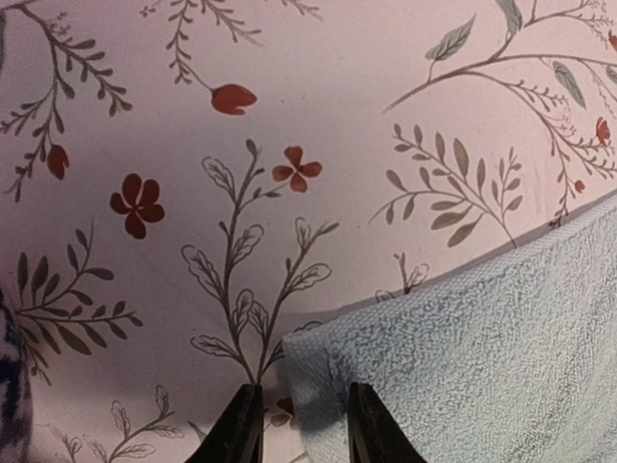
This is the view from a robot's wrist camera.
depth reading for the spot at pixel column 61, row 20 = 7.6 centimeters
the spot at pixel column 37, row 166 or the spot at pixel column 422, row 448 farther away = the spot at pixel column 422, row 448
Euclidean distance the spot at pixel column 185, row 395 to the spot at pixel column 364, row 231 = 7.5 centimeters
